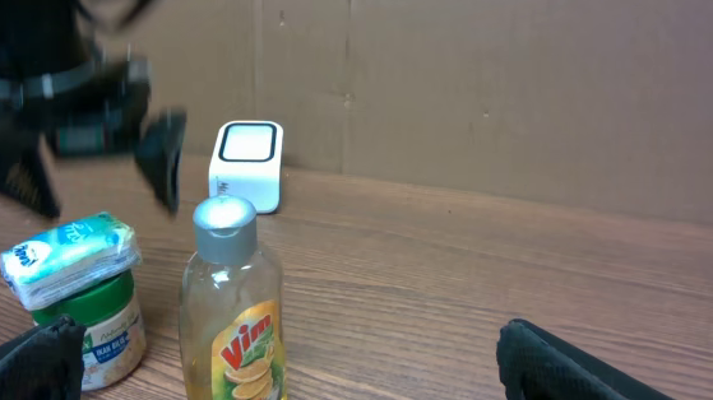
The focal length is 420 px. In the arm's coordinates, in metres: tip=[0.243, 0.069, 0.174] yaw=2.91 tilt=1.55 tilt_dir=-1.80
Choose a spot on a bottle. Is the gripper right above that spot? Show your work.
Bottle: pixel (232, 349)
Spot straight below the gripper: below the image
Offset right in the image ≈ -0.036 m
Offset up in the image ≈ 0.091 m
Image right, in the arm's axes = (cos(yaw), sin(yaw)) = (cos(2.91), sin(2.91)) = (-0.973, 0.230)
Image up, in the arm's axes = (-sin(yaw), cos(yaw)) = (-0.230, -0.973)
Move = offset right * image right + offset up * image up = -0.036 * (-0.973, 0.230) + 0.091 * (-0.230, -0.973) = (0.014, -0.097) m
Target = tip + move = (0.243, 0.069) + (0.014, -0.097) = (0.257, -0.028) m
Length of the move = sqrt(0.014^2 + (-0.097)^2) = 0.098 m
Lined up (within 0.02 m)? 0.098 >= 0.02, so no
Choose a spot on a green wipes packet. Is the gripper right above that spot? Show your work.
Green wipes packet: pixel (77, 254)
Spot straight below the gripper: below the image
Offset right in the image ≈ -0.139 m
Offset up in the image ≈ 0.141 m
Image right, in the arm's axes = (cos(yaw), sin(yaw)) = (cos(2.91), sin(2.91)) = (-0.973, 0.230)
Image up, in the arm's axes = (-sin(yaw), cos(yaw)) = (-0.230, -0.973)
Move = offset right * image right + offset up * image up = -0.139 * (-0.973, 0.230) + 0.141 * (-0.230, -0.973) = (0.103, -0.169) m
Target = tip + move = (0.243, 0.069) + (0.103, -0.169) = (0.346, -0.100) m
Length of the move = sqrt(0.103^2 + (-0.169)^2) = 0.198 m
Lined up (within 0.02 m)? 0.198 >= 0.02, so no
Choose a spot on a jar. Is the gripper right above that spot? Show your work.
Jar: pixel (102, 307)
Spot straight below the gripper: below the image
Offset right in the image ≈ -0.129 m
Offset up in the image ≈ 0.137 m
Image right, in the arm's axes = (cos(yaw), sin(yaw)) = (cos(2.91), sin(2.91)) = (-0.973, 0.230)
Image up, in the arm's axes = (-sin(yaw), cos(yaw)) = (-0.230, -0.973)
Move = offset right * image right + offset up * image up = -0.129 * (-0.973, 0.230) + 0.137 * (-0.230, -0.973) = (0.094, -0.163) m
Target = tip + move = (0.243, 0.069) + (0.094, -0.163) = (0.337, -0.094) m
Length of the move = sqrt(0.094^2 + (-0.163)^2) = 0.188 m
Lined up (within 0.02 m)? 0.188 >= 0.02, so no
